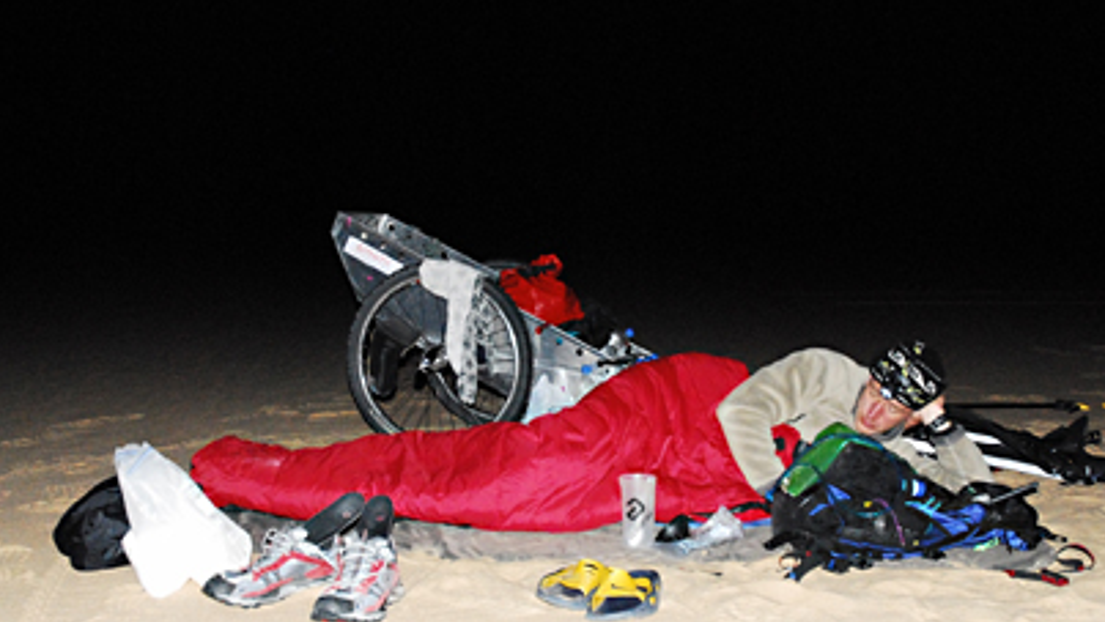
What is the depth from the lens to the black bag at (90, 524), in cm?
280.9
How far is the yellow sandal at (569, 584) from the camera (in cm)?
263.7
